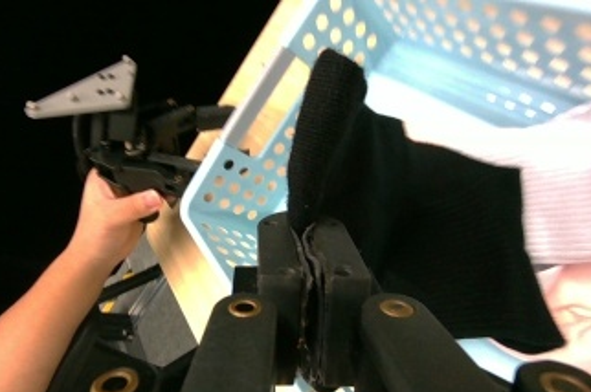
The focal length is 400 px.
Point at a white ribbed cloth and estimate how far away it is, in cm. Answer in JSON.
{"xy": [582, 154], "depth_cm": 18.7}
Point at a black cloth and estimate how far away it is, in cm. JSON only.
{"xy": [426, 206], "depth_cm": 21.9}
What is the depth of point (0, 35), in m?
0.836
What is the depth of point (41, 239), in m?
1.213
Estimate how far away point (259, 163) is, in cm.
31.5
